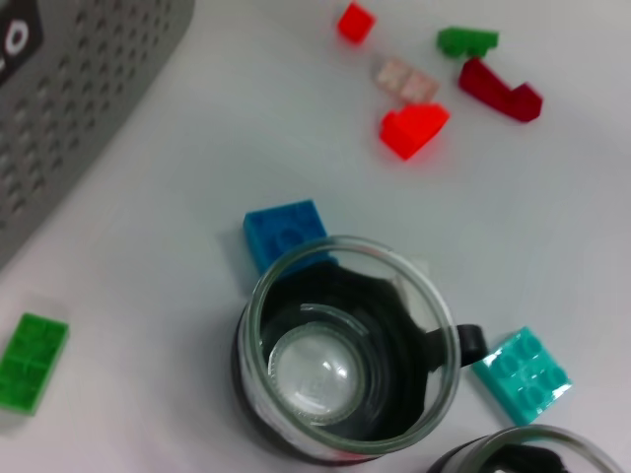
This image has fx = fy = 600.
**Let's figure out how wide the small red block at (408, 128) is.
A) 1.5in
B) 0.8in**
B

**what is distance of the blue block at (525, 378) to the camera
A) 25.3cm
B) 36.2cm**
A

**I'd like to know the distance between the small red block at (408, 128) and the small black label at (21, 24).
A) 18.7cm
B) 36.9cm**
A

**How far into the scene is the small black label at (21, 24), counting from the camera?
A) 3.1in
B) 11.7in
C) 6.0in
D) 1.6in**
C

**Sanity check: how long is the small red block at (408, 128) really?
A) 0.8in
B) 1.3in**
B

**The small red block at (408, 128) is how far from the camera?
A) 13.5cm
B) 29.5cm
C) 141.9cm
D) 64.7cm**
B

